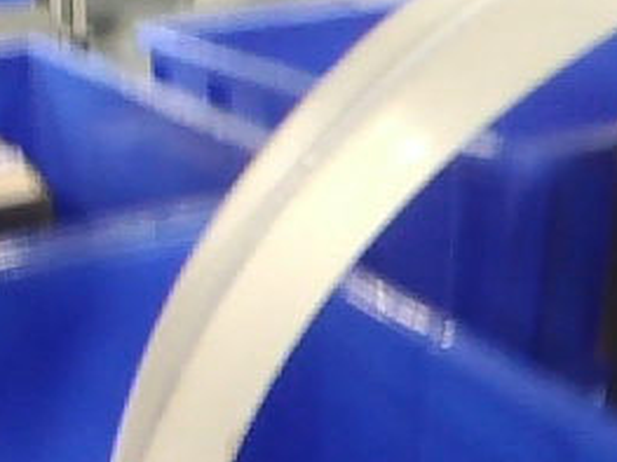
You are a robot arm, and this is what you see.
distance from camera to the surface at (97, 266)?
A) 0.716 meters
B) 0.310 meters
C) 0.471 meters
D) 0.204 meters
C
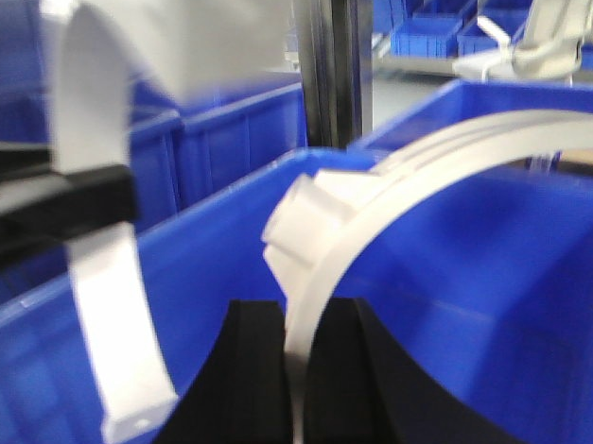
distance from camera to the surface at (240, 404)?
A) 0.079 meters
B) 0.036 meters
A
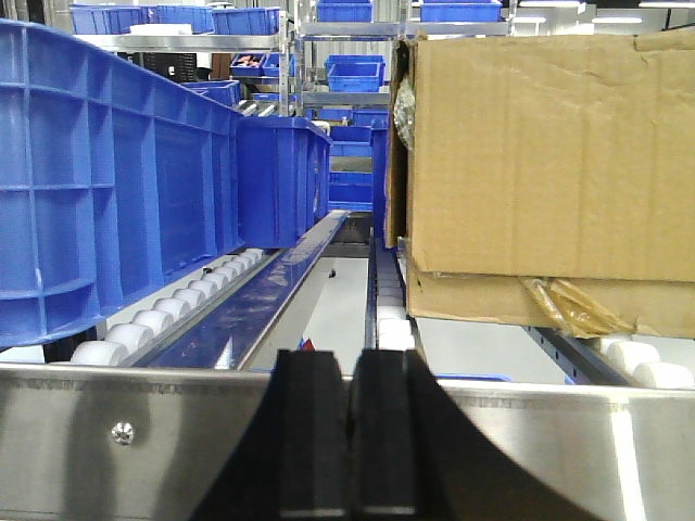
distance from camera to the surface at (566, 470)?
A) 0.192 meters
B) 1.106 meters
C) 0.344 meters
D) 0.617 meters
A
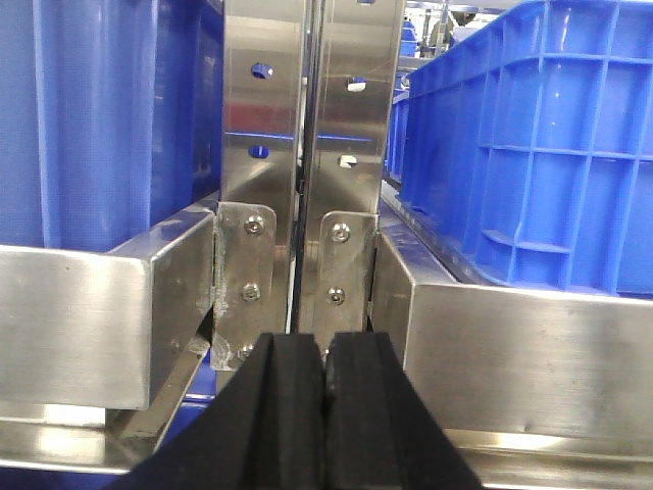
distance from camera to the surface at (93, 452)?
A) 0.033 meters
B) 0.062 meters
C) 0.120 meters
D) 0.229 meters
D
